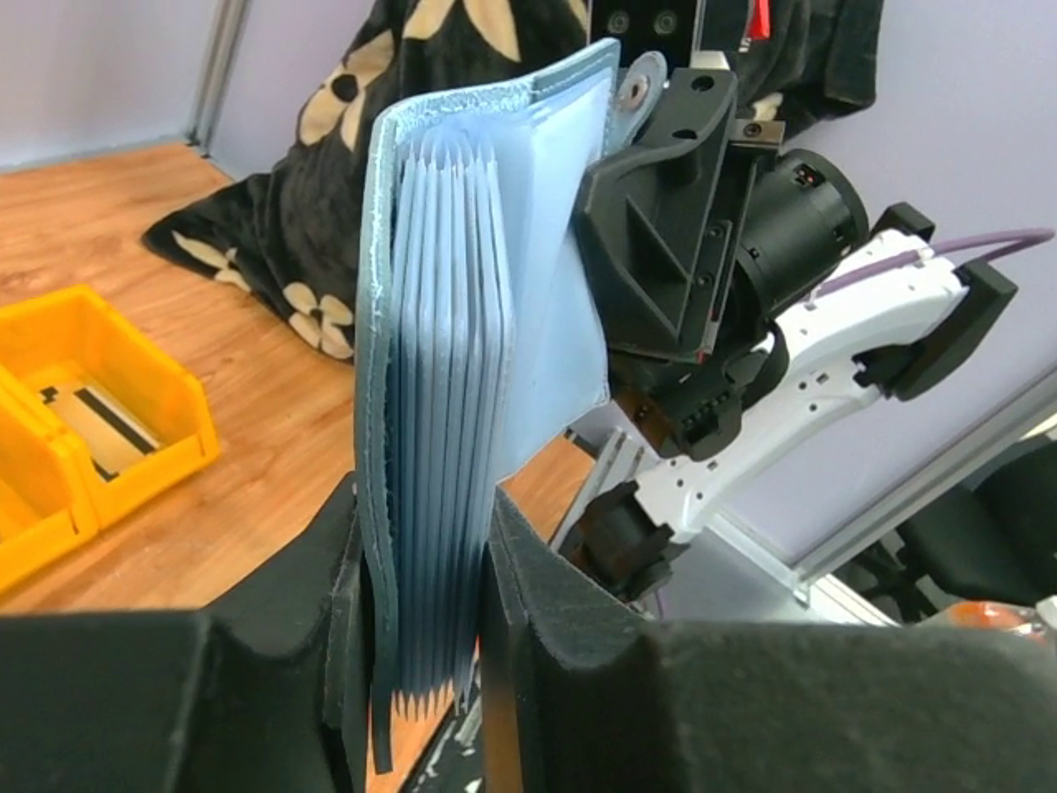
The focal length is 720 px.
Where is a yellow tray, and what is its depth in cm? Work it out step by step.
Location: (53, 339)
Edge pixels: (30, 300), (172, 483)
Apparent size = √((172 - 30)² + (483 - 300)²) = 232 px
Actual size ≈ 18.4 cm
Distance = focal length × actual size / apparent size = 720 × 18.4 / 232 = 57.1 cm
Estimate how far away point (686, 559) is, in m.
0.834
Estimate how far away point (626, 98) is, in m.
0.241
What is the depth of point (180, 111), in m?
0.984
